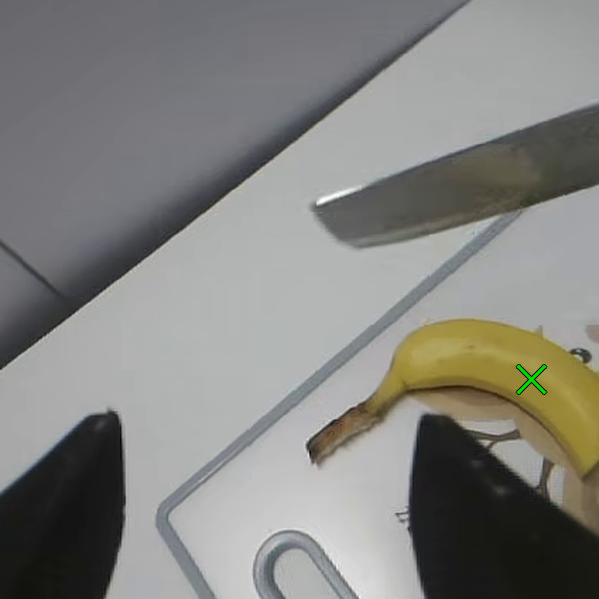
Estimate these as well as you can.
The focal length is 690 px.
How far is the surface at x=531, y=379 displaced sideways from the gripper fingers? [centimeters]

right: 13.7

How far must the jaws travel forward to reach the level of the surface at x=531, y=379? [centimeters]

21.1

